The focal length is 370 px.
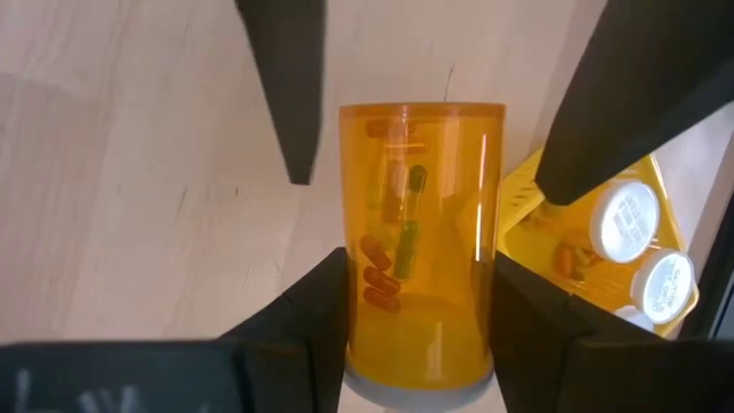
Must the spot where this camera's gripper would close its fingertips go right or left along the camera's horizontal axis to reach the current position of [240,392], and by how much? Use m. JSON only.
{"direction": "left", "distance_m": 0.024}

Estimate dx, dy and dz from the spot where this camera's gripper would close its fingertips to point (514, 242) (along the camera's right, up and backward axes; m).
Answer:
(0.093, -0.007, -0.149)

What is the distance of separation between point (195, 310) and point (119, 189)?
0.072 metres

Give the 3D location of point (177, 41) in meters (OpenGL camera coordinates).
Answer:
(-0.088, 0.077, -0.172)

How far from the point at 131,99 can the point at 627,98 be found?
190 millimetres

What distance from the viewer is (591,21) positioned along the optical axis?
0.250 meters

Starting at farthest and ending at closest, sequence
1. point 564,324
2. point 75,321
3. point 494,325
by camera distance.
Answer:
point 75,321
point 494,325
point 564,324

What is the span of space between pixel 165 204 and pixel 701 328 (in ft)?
1.506

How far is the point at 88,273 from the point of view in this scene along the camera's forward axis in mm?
177

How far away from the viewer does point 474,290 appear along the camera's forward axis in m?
0.085

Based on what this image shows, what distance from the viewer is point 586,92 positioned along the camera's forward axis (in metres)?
0.091

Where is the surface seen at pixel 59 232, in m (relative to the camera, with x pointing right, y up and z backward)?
(-0.142, -0.012, -0.170)

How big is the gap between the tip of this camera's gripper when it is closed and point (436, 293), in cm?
2.6

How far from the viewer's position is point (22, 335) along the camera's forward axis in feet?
0.565

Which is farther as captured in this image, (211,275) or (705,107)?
(211,275)

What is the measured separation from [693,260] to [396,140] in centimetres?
39.5

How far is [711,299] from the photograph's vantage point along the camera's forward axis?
342 millimetres

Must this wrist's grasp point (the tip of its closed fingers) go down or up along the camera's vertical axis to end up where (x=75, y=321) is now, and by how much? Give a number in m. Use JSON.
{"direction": "down", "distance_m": 0.038}

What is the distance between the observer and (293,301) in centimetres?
7.0

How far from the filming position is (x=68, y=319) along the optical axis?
0.582 ft

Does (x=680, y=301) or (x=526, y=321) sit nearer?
(x=526, y=321)

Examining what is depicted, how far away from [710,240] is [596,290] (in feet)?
0.629

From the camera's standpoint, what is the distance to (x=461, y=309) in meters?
0.084

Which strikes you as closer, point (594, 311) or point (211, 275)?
point (594, 311)

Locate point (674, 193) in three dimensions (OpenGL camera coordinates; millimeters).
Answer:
(262, 11, -312)

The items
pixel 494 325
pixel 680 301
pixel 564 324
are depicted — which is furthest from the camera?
pixel 680 301

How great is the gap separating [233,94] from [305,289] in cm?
14.2
